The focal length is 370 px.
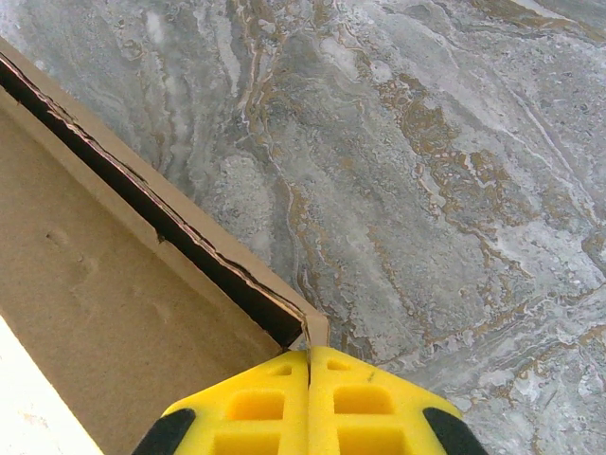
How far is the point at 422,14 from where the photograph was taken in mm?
242

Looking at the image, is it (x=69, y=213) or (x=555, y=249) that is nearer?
(x=69, y=213)

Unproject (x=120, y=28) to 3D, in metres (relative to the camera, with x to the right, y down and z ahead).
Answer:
(-0.152, -0.165, 0.303)

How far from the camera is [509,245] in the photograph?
0.205 m

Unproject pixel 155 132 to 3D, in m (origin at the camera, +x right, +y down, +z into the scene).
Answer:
(-0.111, -0.072, 0.276)

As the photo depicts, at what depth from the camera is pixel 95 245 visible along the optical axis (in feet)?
0.427

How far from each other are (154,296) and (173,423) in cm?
6.9

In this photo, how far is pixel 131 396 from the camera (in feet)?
0.358

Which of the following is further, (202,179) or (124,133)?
(124,133)

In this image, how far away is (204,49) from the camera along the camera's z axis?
279 mm

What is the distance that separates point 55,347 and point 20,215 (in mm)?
52

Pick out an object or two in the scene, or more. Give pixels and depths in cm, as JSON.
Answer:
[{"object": "box wall", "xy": [318, 328], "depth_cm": 9.2}]

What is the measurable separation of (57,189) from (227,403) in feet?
0.378

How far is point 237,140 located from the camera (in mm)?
258

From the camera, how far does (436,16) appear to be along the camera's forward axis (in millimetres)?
239

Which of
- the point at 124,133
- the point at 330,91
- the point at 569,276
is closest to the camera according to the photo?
the point at 569,276

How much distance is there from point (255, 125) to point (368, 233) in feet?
0.359

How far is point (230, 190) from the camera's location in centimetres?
25.3
